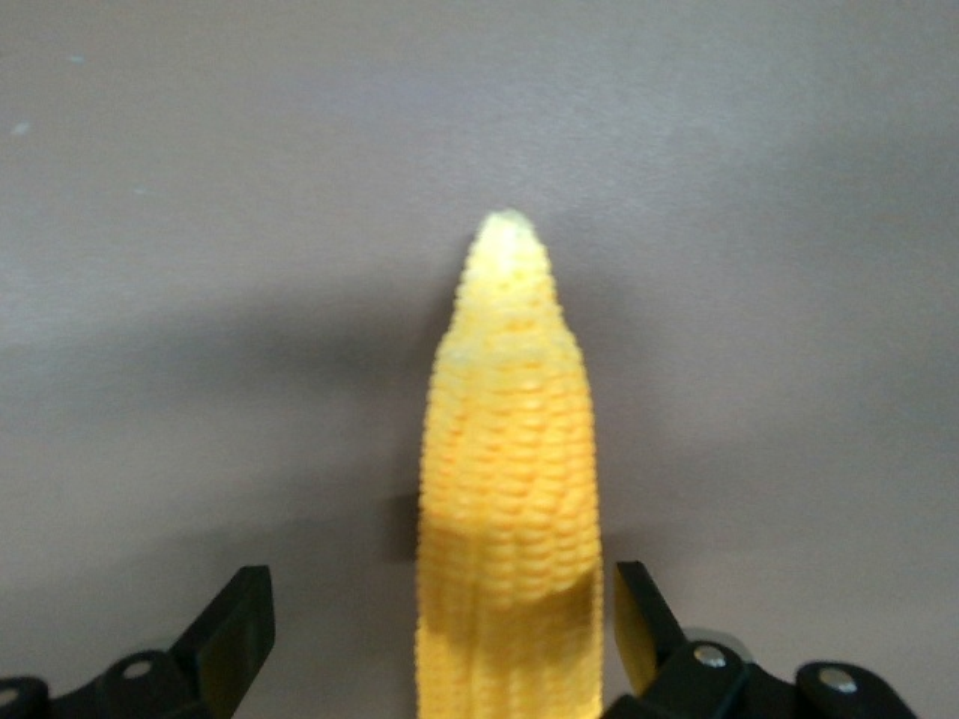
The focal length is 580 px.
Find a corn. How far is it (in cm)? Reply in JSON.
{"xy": [507, 554], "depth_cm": 12.8}
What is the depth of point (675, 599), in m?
0.178
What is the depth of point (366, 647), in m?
0.180
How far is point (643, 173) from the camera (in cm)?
15.5
